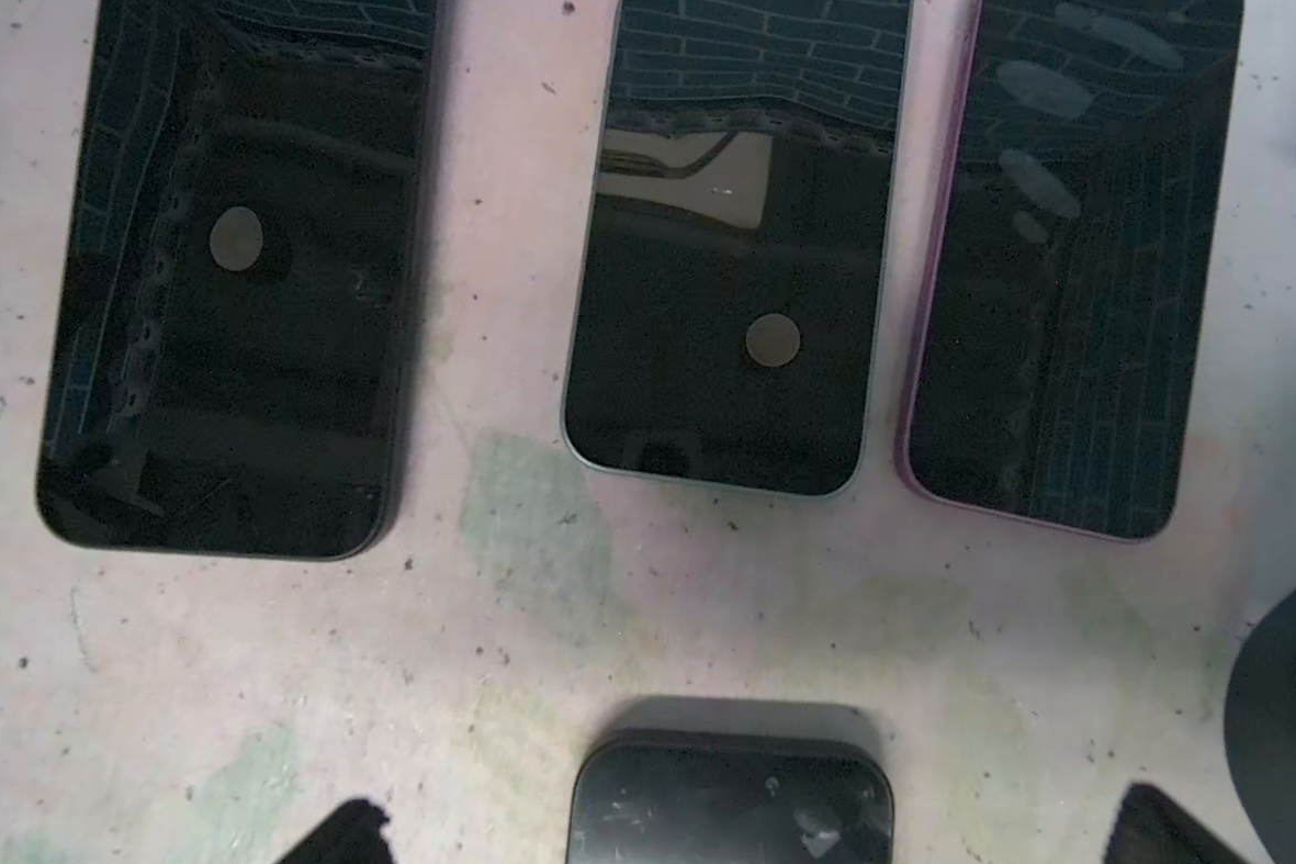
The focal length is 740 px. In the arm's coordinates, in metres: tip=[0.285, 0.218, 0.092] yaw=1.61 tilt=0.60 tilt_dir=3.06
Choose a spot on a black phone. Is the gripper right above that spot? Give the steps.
Black phone: pixel (234, 328)
Where the gripper would land: (701, 680)
Gap right in the image ≈ -0.104 m
Gap up in the image ≈ 0.075 m
Image right, in the arm's axes = (cos(yaw), sin(yaw)) = (cos(1.61), sin(1.61)) = (-0.039, 0.999)
Image up, in the arm's axes = (-sin(yaw), cos(yaw)) = (-0.999, -0.039)
Move = gap right × image right + gap up × image up = -0.104 × (-0.039, 0.999) + 0.075 × (-0.999, -0.039) = (-0.071, -0.107) m
New position = tip + move = (0.285, 0.218) + (-0.071, -0.107) = (0.214, 0.111) m
Distance to move = √((-0.071)² + (-0.107)²) = 0.128 m
Lined up (within 0.02 m)? 0.128 ≥ 0.02, so no
